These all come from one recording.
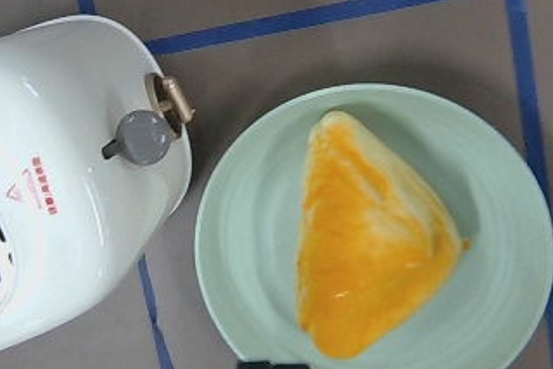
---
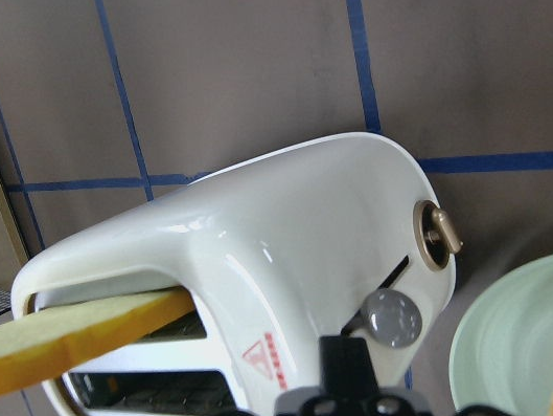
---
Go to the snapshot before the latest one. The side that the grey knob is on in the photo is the left.
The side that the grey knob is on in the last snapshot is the right.
